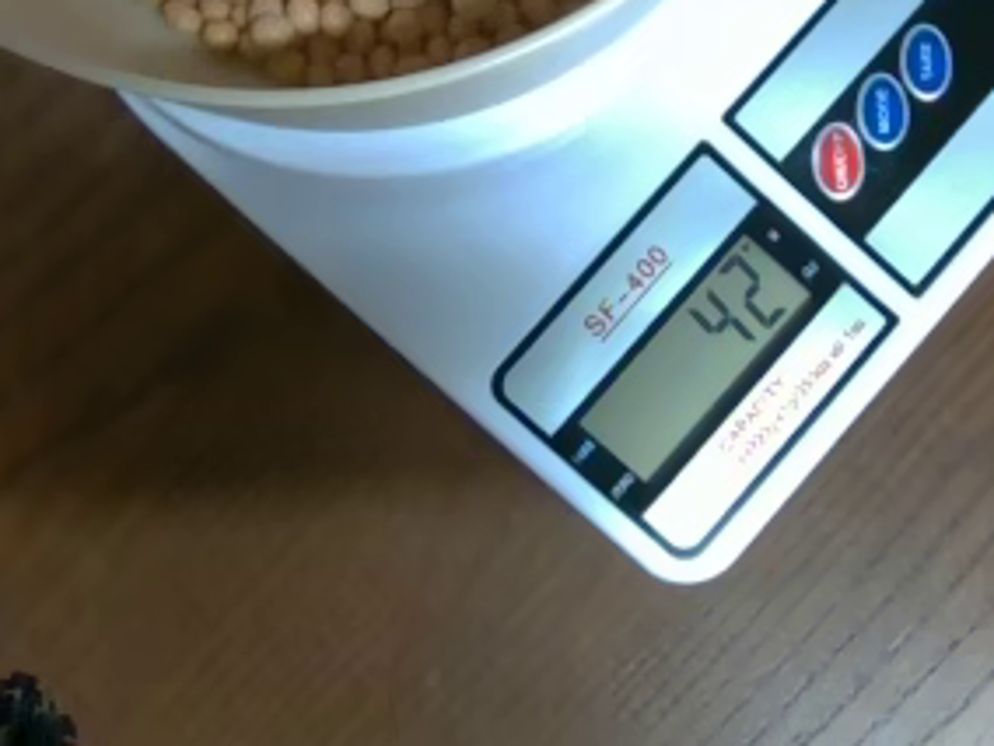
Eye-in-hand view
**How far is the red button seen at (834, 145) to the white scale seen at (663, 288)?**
About 48mm.

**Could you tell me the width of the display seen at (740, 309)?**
About 20mm.

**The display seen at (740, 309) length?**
About 52mm.

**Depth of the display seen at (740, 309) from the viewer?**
About 238mm.

